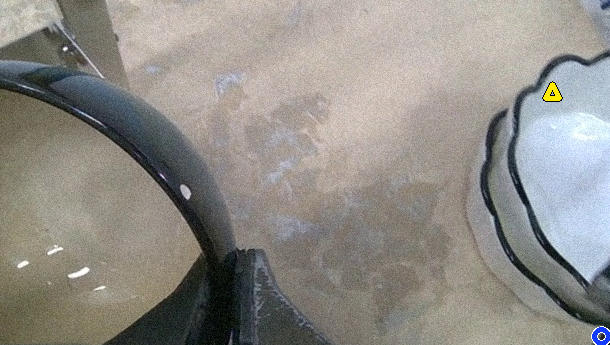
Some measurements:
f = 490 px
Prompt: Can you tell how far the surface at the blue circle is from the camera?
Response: 16.0 cm.

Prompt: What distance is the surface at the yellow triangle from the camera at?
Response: 26.0 cm.

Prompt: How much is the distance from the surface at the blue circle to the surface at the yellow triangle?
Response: 14.1 cm.

